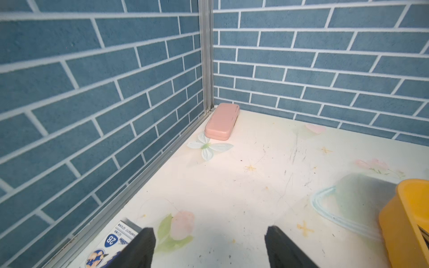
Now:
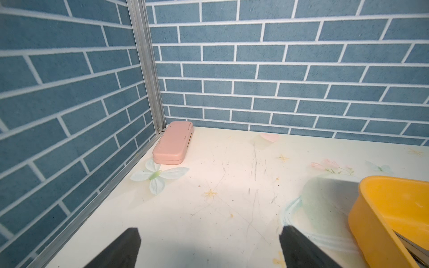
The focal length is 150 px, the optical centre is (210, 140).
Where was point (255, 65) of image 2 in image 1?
[313, 53]
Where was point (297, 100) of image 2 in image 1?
[357, 93]
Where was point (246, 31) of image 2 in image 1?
[310, 16]
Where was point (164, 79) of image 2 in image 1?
[219, 62]
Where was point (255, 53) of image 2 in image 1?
[316, 40]
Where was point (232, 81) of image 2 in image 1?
[286, 68]
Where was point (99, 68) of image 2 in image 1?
[173, 53]
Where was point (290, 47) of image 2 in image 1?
[360, 34]
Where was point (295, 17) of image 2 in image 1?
[373, 0]
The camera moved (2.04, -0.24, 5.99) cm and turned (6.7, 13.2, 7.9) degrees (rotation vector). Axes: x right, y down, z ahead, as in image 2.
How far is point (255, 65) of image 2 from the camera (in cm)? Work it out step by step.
In image 1: (313, 53)
Lens distortion: small, but non-square pixels can throw off triangulation
Depth ≈ 40.4 cm
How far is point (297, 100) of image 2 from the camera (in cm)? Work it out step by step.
In image 1: (357, 93)
Lens distortion: small
Corrected for the turn = (357, 93) rotated by (-6.7, -13.2, -7.9) degrees = (293, 104)
Parallax in x = 293 − 297 = -4 px, too small to triangulate
Depth ≈ 42.1 cm
